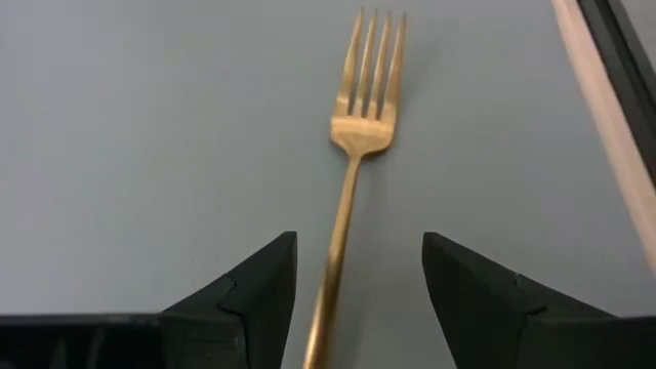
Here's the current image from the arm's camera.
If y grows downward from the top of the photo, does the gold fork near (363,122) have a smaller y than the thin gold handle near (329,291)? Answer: Yes.
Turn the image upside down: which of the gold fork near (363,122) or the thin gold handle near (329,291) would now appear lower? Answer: The gold fork.
